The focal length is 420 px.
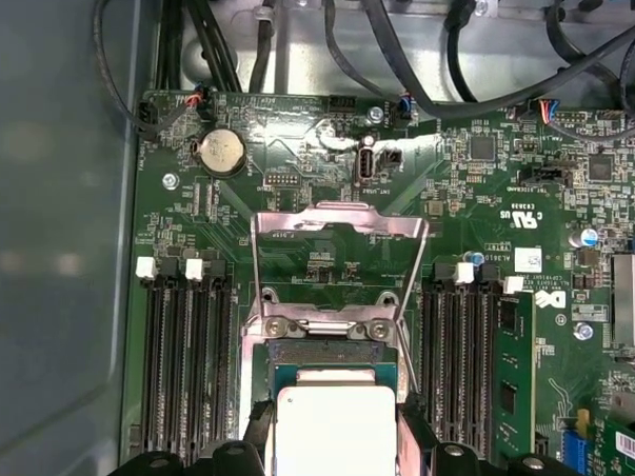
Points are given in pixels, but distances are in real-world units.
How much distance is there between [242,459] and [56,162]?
0.110m

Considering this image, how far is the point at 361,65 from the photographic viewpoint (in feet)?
0.707

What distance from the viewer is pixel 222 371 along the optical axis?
0.610 ft

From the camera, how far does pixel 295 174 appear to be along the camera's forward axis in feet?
0.643

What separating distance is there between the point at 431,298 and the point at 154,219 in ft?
0.435

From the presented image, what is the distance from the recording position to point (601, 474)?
0.172 metres

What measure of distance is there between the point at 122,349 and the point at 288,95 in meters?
0.139

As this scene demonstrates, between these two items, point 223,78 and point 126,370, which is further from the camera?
point 223,78

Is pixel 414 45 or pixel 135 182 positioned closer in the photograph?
pixel 135 182

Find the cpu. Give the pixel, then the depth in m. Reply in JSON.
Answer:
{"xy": [336, 433], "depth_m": 0.144}

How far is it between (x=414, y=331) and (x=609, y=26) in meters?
0.194

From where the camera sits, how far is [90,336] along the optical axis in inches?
6.30

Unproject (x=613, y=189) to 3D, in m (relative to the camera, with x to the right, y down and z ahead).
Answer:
(0.143, -0.024, 0.202)

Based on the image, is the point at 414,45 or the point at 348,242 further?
the point at 414,45

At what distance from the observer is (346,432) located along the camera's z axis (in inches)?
5.69

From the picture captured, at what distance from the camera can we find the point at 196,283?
0.179 m

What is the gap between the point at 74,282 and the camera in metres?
0.148

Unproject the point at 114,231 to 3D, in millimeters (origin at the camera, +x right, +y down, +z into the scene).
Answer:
(-88, -3, 178)
